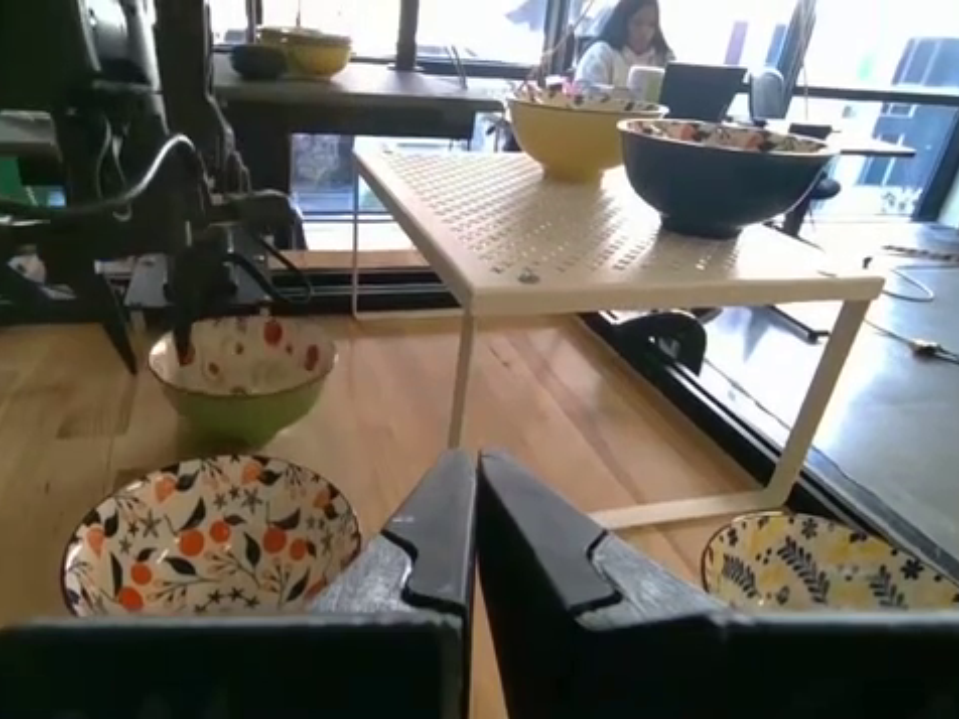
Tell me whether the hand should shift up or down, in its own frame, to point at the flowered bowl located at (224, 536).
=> Move down.
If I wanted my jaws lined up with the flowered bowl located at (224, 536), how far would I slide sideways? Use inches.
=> I'd say 4.2 inches left.
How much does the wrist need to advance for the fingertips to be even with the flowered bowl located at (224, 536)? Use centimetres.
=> It's 17.9 centimetres.
